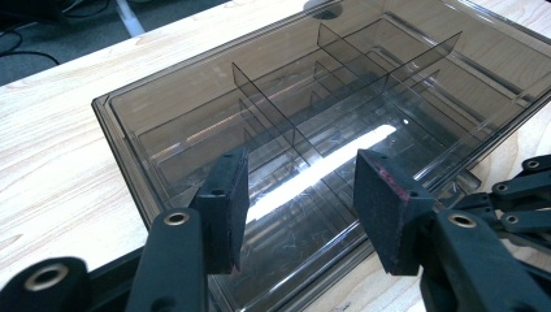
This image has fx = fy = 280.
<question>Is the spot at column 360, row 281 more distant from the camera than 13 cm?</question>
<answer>yes</answer>
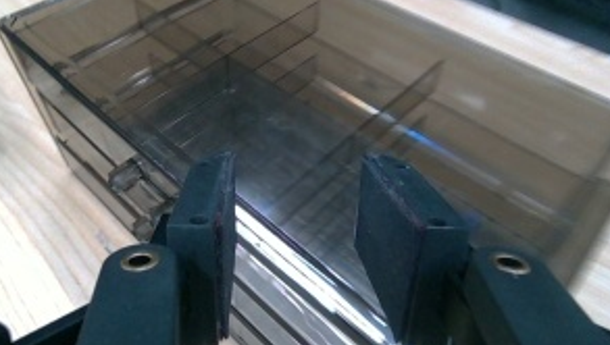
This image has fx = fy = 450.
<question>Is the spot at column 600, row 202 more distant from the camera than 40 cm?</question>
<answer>no</answer>
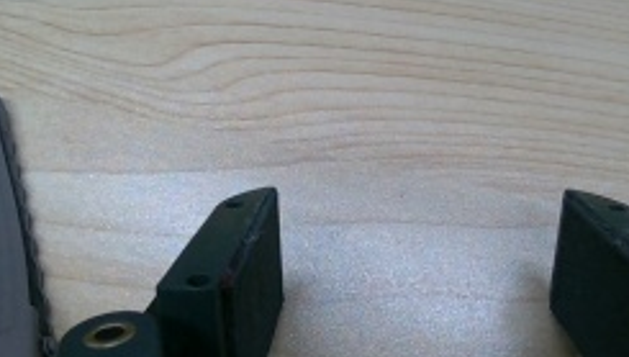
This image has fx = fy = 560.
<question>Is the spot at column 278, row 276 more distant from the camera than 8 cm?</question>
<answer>yes</answer>
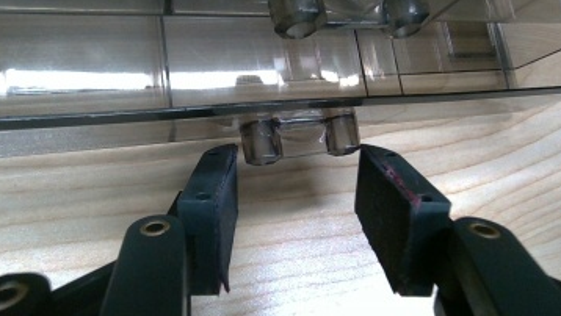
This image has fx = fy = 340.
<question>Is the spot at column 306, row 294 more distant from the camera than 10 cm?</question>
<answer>yes</answer>
